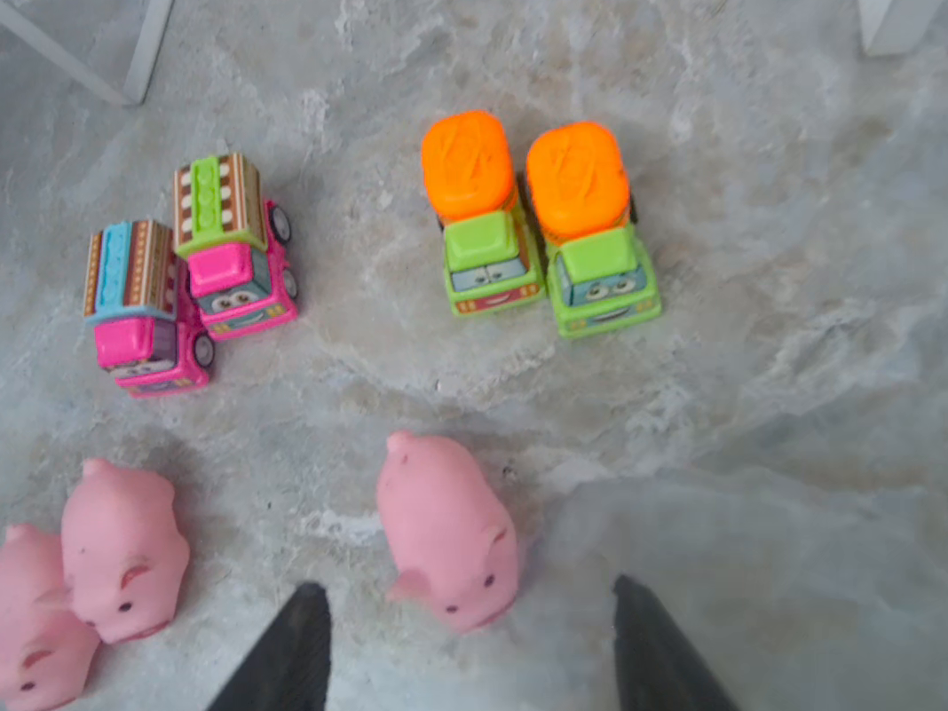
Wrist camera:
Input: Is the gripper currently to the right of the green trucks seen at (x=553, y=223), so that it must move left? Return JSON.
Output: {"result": false}
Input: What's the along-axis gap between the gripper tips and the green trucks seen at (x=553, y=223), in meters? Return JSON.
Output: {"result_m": 0.09}
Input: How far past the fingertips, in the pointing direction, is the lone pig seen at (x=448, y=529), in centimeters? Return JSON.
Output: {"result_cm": 4}
